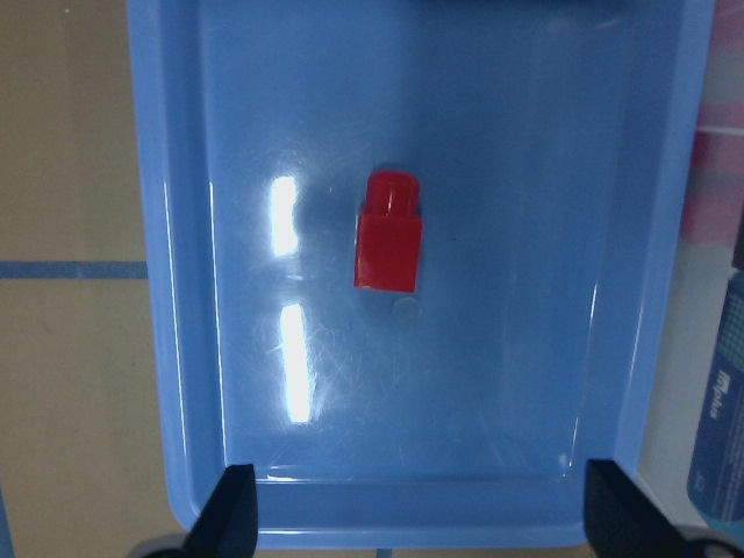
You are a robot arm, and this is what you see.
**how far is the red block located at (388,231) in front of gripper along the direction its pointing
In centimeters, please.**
11.3 centimeters

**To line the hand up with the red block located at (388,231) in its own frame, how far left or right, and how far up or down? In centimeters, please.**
left: 0.7 centimeters / up: 6.9 centimeters

